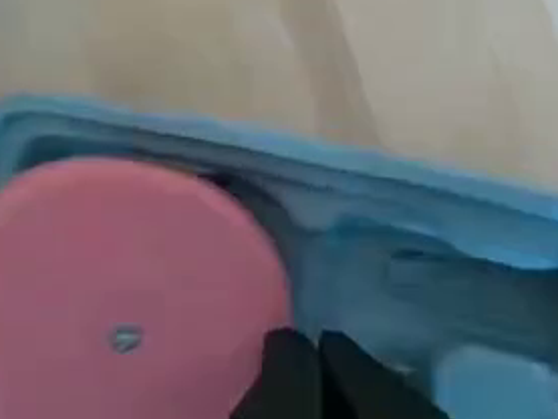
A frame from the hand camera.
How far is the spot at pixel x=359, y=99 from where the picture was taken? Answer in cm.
Estimated at 12.8 centimeters.
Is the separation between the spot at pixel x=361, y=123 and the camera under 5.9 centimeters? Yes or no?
no
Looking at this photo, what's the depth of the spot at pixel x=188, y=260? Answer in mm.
Looks like 107 millimeters.
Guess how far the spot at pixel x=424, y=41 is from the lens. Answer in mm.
That's 125 millimeters.
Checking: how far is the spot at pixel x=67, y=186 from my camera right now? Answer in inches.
The depth is 4.3 inches.
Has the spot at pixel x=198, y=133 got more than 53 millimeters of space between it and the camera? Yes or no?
yes
